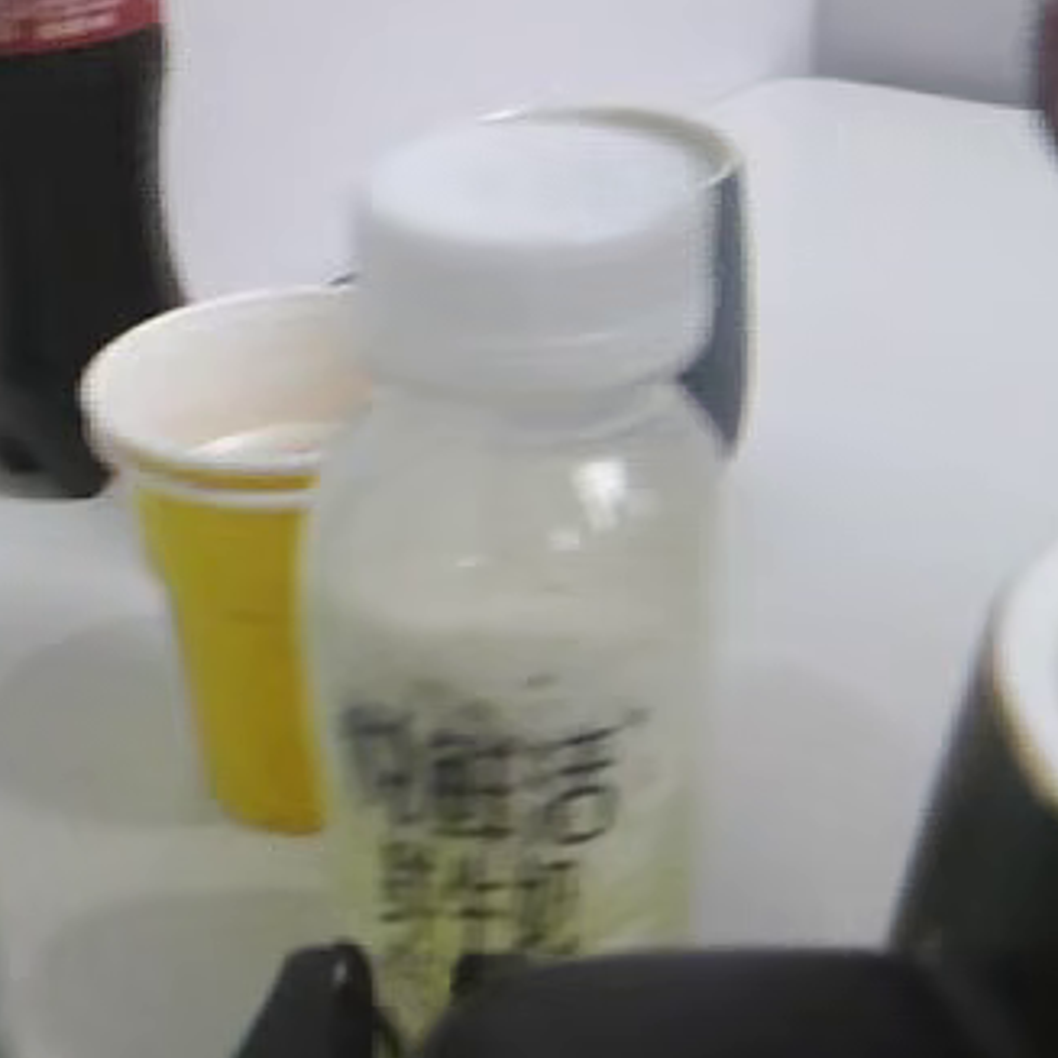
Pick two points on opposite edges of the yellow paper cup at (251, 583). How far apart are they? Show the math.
True span ≈ 10.1 cm
Edges: (205, 304), (294, 837)
Span in the image = √((294 - 205)² + (837 - 304)²) = 540 px
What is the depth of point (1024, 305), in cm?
48.9
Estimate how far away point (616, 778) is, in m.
0.187
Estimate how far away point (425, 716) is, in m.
0.183
